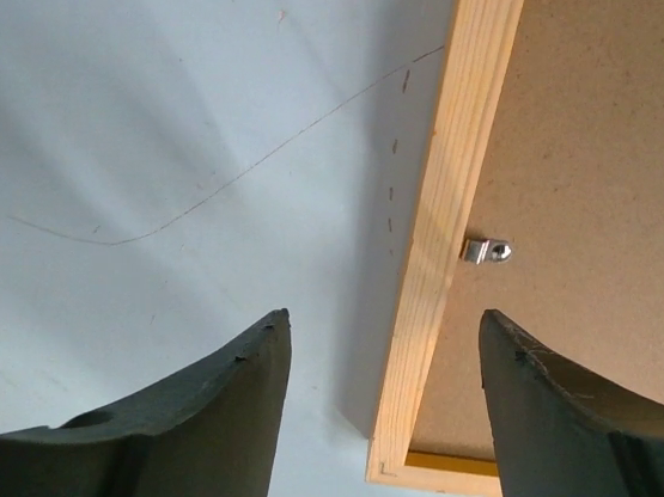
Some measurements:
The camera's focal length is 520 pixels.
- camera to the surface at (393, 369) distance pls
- 193 mm.
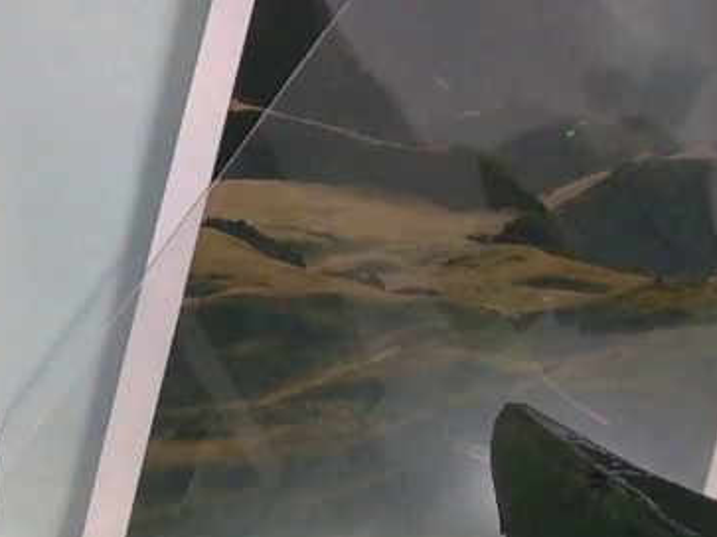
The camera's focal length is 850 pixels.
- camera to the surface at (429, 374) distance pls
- 291 mm.
